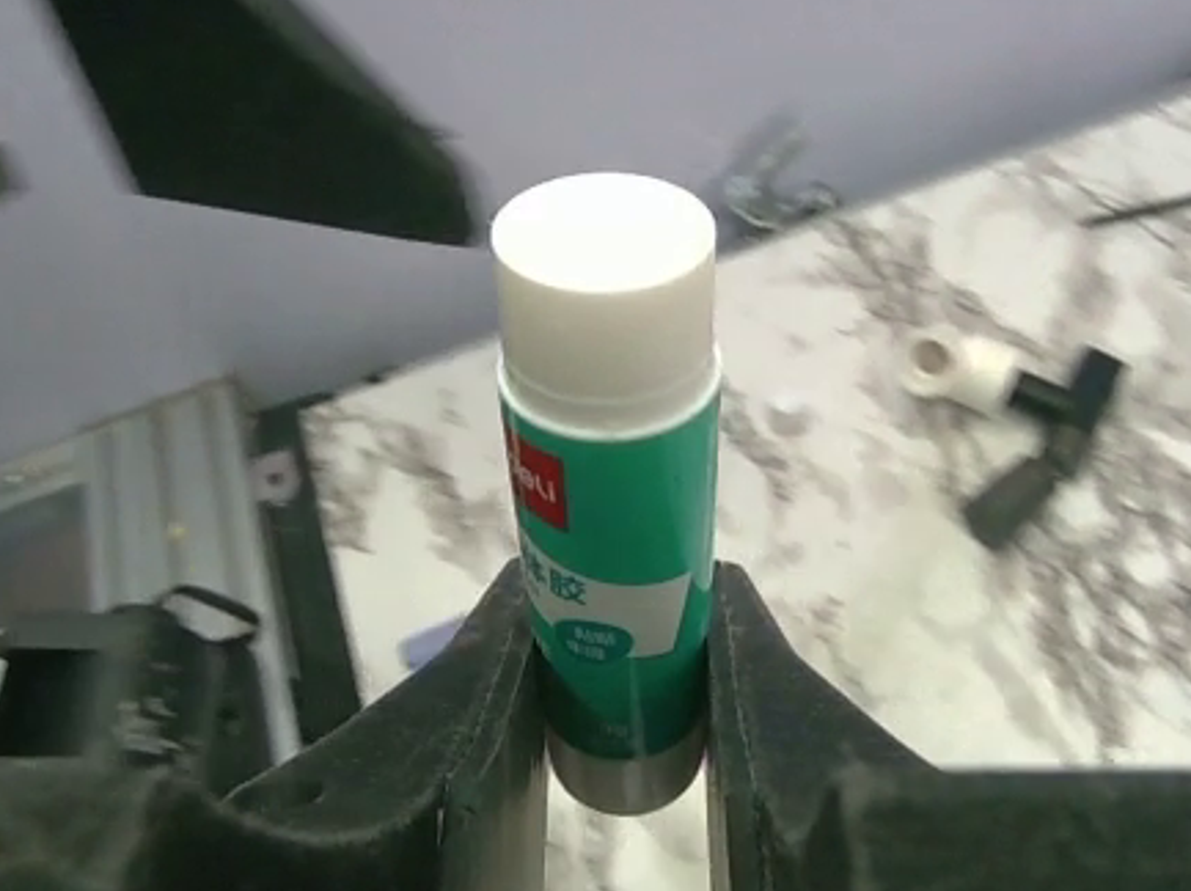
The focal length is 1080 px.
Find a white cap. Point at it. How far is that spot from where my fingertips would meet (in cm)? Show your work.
Where the fingertips would meet: at (639, 589), depth ~ 14.9 cm
White cap: at (603, 254), depth ~ 8.1 cm
Forward = object depth - fingertip depth = 8.1 - 14.9 = -6.8 cm
Right of the fingertips ~ 0.0 cm
Down from the fingertips ~ -3.4 cm
Total distance = sqrt(forward**2 + right**2 + down**2) = sqrt((-6.8)**2 + 0.0**2 + (-3.4)**2) = 7.6 cm
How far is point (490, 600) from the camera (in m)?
0.127
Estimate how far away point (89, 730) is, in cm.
34.9
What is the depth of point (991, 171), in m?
0.689
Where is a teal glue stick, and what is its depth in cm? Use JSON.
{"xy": [609, 372], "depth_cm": 8.3}
